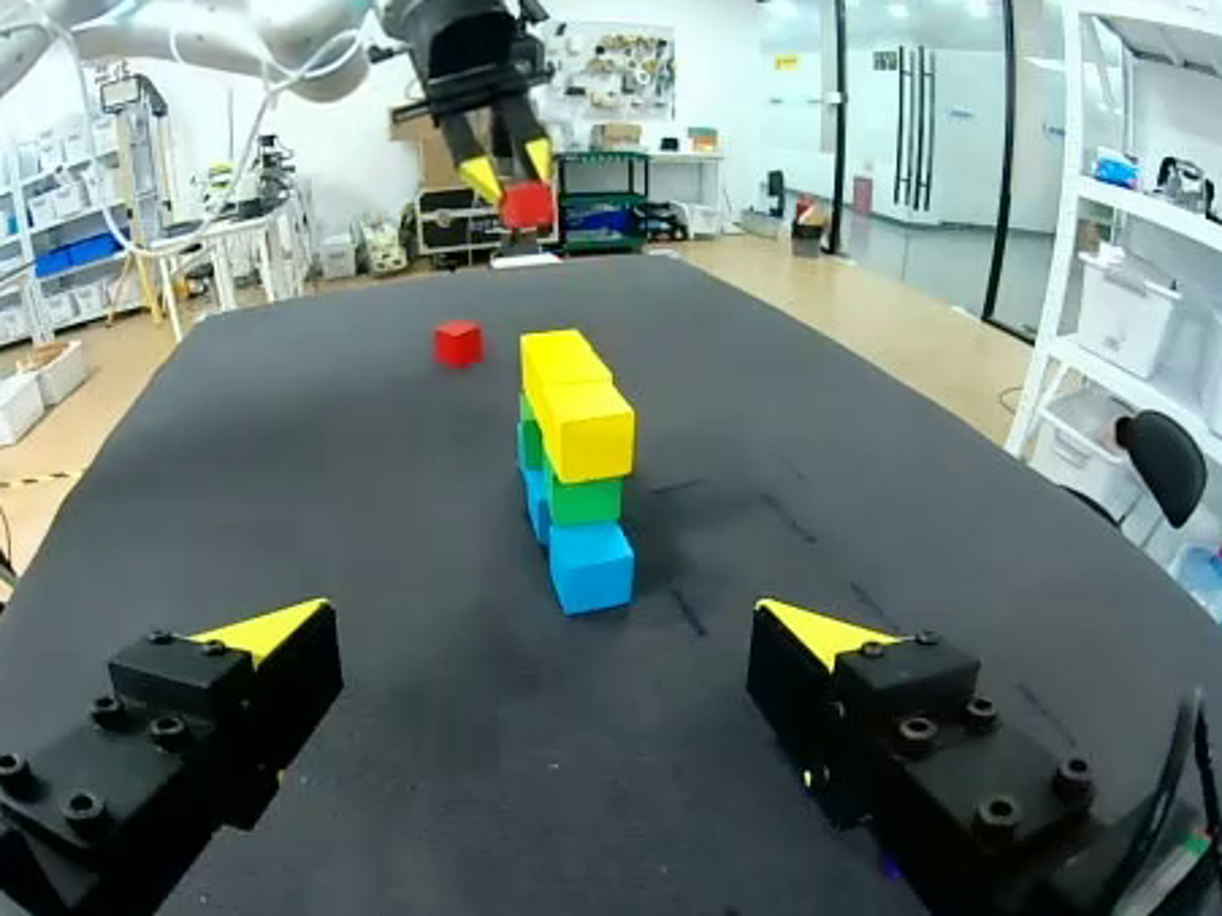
Between the red cube at [453, 340] and the blue cube at [592, 562], which is further from where the shot was taken?
The red cube.

To grasp the blue cube at [592, 562], what opening width is needed in millimeters? A rough figure will do.
34 mm.

